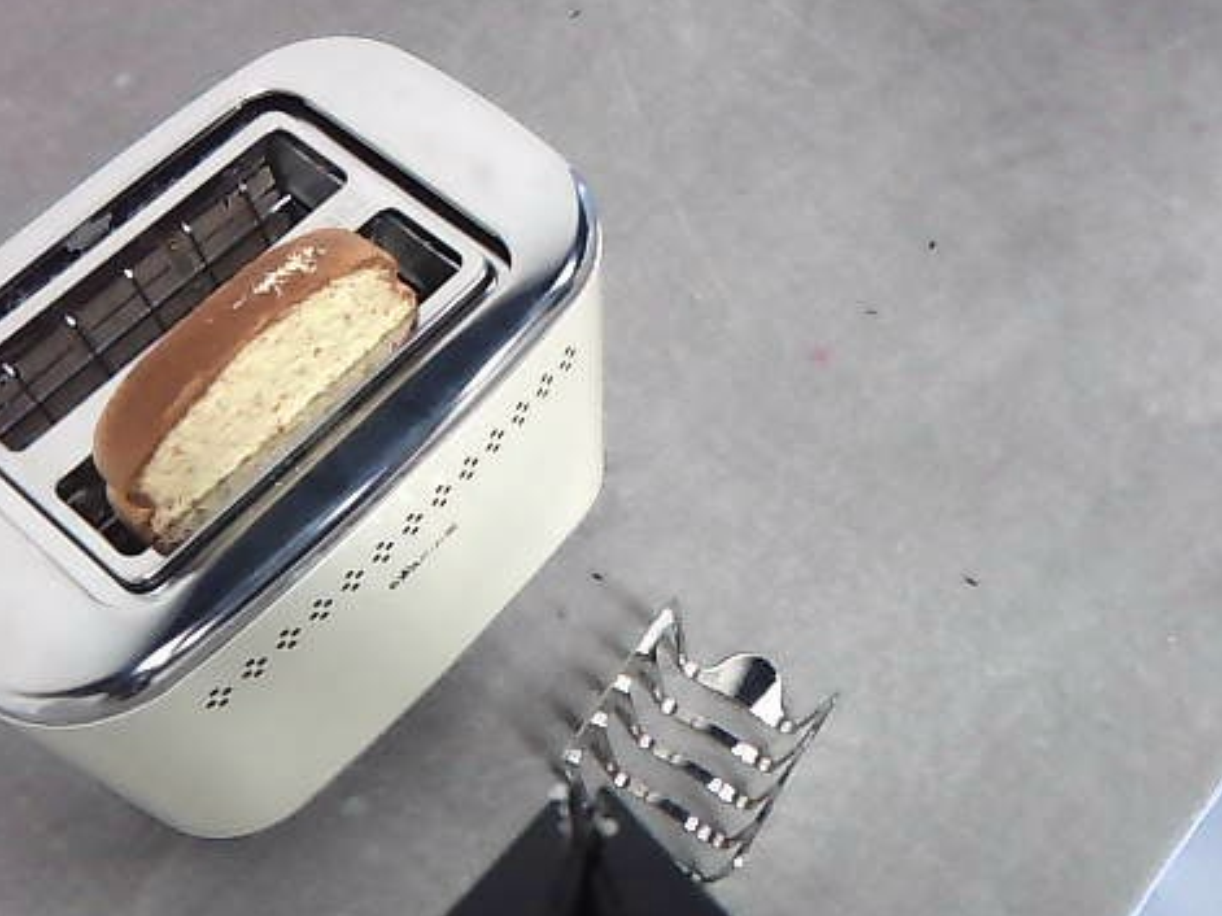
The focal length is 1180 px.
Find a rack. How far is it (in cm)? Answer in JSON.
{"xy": [694, 748], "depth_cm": 49.7}
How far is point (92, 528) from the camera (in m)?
0.343
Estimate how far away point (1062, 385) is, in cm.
56.3
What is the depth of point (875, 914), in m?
0.468
